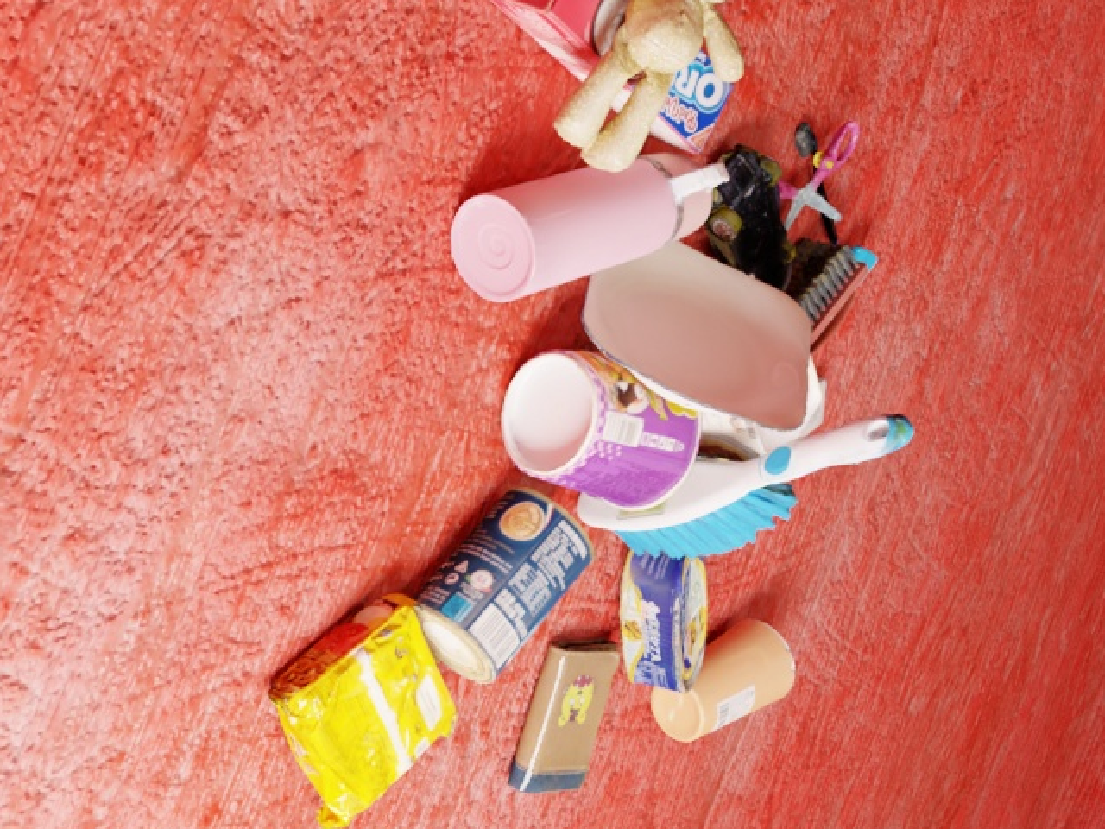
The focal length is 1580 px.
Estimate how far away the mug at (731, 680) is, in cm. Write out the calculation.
Edge pixels: (661, 729), (786, 641)
Real span across the view: about 13.4 cm
Span in the image = sqrt((786 - 661)^2 + (729 - 641)^2) = 153 px
Distance from the camera = focal length * real span / span in the image = 1580 * 13.4 / 153 = 138.4 cm
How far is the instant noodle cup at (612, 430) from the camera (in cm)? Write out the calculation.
Edge pixels: (505, 392), (694, 459)
Real span across the view: about 13.3 cm
Span in the image = sqrt((694 - 505)^2 + (459 - 392)^2) = 201 px
Distance from the camera = focal length * real span / span in the image = 1580 * 13.3 / 201 = 104.5 cm
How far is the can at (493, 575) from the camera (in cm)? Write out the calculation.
Edge pixels: (561, 508), (436, 659)
Real span across the view: about 12.8 cm
Span in the image = sqrt((561 - 436)^2 + (659 - 508)^2) = 196 px
Distance from the camera = focal length * real span / span in the image = 1580 * 12.8 / 196 = 103.2 cm
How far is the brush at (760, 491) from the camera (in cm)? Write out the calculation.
Edge pixels: (593, 527), (910, 421)
Real span across the view: about 22.8 cm
Span in the image = sqrt((910 - 593)^2 + (527 - 421)^2) = 334 px
Distance from the camera = focal length * real span / span in the image = 1580 * 22.8 / 334 = 107.9 cm
